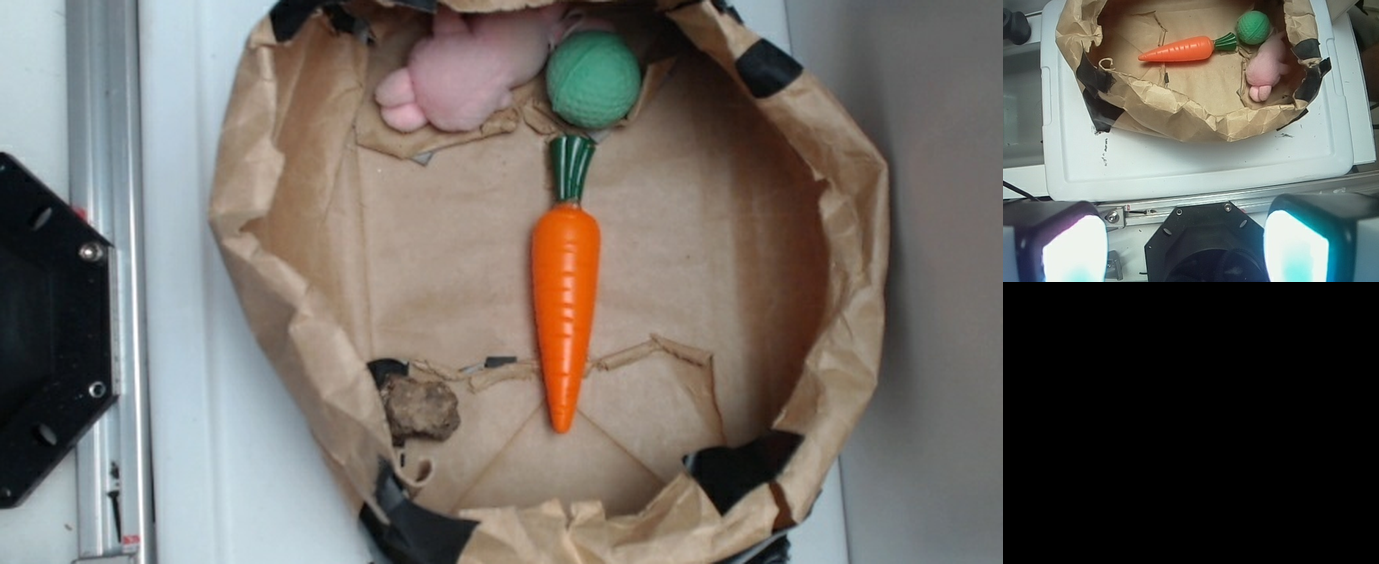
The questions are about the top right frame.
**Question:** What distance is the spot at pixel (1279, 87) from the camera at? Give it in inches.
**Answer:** 10 inches

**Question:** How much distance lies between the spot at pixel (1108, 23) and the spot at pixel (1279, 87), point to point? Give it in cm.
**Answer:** 24 centimeters

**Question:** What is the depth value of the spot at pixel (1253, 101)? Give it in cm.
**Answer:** 28 centimeters

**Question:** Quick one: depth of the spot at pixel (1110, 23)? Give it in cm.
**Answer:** 28 centimeters

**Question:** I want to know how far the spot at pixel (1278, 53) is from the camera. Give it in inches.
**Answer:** 10 inches

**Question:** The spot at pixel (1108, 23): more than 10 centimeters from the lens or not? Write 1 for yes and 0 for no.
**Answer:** 1

